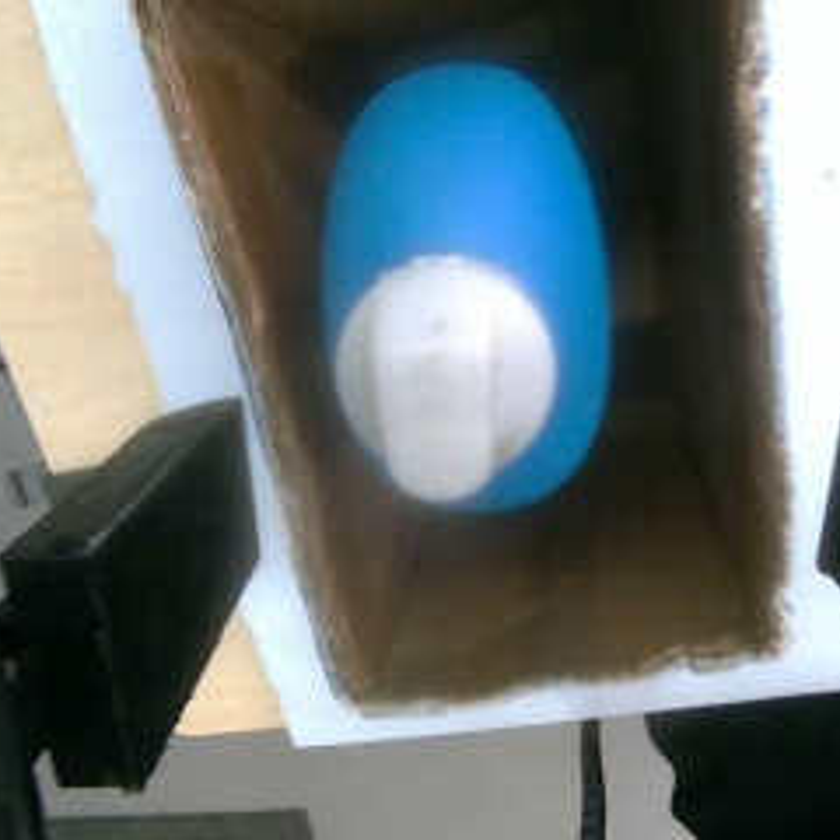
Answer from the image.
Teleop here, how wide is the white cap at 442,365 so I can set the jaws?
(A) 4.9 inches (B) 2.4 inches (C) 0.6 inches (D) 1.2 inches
D

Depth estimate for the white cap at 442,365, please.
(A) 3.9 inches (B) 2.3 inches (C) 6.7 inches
A

